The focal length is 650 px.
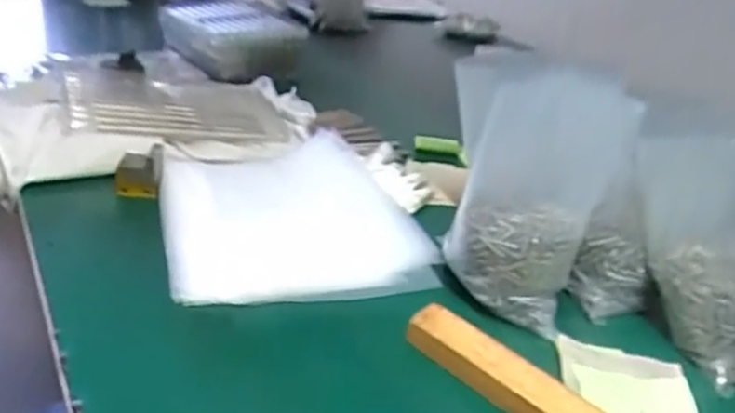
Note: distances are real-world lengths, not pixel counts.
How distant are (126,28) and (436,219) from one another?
2.541 feet

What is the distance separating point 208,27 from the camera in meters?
0.97

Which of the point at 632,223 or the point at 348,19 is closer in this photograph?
the point at 632,223

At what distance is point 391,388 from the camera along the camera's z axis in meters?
0.59

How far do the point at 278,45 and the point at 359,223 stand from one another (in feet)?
1.21

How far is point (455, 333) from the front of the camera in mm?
535

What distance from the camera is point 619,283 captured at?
61.3cm

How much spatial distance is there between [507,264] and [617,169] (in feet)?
0.45

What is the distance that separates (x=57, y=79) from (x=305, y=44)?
1.280ft

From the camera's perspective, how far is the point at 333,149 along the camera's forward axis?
784mm

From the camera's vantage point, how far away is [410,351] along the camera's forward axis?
1.867 feet

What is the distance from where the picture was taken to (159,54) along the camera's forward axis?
105.3cm

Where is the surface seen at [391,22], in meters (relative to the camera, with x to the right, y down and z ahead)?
(0.046, -0.353, 1.245)

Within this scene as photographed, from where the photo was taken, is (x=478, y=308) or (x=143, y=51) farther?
(x=143, y=51)

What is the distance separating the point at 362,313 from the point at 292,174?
0.28 m

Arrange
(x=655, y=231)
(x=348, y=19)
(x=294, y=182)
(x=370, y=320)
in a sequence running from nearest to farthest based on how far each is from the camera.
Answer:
(x=370, y=320) → (x=655, y=231) → (x=294, y=182) → (x=348, y=19)

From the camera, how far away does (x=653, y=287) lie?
0.61 meters

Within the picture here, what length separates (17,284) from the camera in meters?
1.73

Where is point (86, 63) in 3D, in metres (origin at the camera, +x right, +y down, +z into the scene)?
(-0.362, -0.184, 0.836)

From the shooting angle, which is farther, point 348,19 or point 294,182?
point 348,19

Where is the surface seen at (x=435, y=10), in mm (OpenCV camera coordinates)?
(138, -395, 1307)

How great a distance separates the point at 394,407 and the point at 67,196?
0.42 m

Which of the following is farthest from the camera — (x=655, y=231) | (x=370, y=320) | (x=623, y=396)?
(x=655, y=231)
